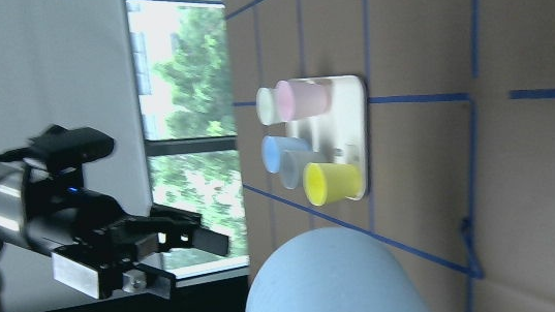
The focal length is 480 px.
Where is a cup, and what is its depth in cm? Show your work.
Pixel: (331, 183)
Edge pixels: (304, 184), (362, 184)
Size in pixels = 362 - 304 = 58 px
Real size: about 10.8 cm
Depth = focal length * real size / size in pixels = 480 * 10.8 / 58 = 89.4 cm
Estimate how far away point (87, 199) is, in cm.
43.7
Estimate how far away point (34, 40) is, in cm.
205.2
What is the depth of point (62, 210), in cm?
42.5
